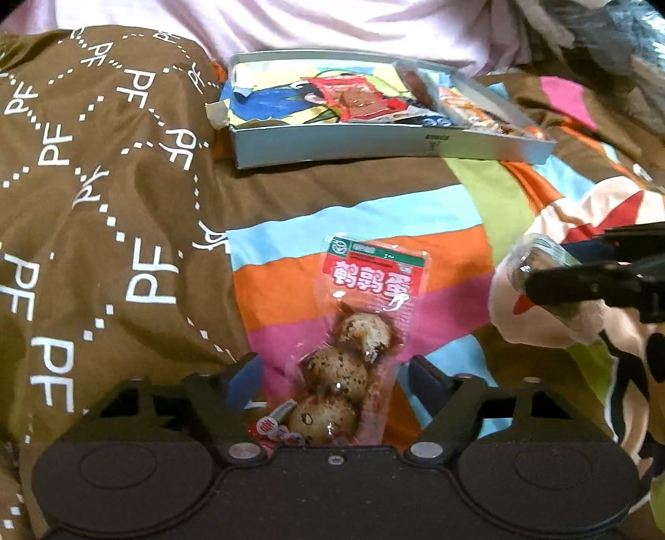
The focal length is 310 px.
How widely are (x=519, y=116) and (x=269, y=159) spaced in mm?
330

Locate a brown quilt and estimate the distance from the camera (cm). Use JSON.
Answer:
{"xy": [104, 187], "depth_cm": 12.2}

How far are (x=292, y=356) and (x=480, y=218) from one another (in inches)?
7.32

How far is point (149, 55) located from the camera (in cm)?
16.2

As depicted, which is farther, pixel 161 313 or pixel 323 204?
pixel 323 204

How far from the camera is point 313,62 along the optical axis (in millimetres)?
356

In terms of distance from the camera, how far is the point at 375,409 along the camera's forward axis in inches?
5.50

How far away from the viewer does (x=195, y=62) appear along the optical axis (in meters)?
0.20

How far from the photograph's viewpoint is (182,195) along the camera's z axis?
0.539 feet

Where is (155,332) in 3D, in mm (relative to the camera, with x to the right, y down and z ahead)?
(-81, 21, 122)

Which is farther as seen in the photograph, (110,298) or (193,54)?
(193,54)

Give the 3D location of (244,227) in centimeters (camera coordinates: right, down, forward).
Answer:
(-6.6, -4.2, 21.2)

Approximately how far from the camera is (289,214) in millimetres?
221

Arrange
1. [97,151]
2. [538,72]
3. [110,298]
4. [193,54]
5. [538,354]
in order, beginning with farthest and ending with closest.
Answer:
[538,72], [193,54], [538,354], [97,151], [110,298]

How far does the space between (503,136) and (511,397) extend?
10.58 inches

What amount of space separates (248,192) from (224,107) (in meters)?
0.07

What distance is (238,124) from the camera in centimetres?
19.0

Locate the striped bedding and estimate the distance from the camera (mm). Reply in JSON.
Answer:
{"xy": [416, 216], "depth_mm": 218}

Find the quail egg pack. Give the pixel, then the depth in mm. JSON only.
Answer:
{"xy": [358, 345], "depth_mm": 152}

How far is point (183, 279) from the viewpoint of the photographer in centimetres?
14.5
